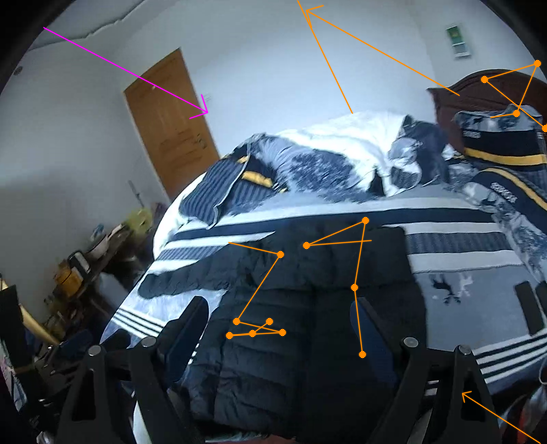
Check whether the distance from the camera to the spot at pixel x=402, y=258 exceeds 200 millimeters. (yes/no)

yes

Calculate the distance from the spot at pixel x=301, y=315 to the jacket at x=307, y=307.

24 millimeters

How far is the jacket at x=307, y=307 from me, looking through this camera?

456 millimeters

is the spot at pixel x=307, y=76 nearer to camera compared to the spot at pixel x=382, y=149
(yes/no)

no

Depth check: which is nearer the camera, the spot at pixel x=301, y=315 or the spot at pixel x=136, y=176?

the spot at pixel x=301, y=315

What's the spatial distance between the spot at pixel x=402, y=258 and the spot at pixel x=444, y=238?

222 millimeters

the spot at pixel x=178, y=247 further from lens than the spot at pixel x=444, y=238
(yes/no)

yes

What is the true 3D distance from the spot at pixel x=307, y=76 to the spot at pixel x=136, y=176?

2238 millimeters

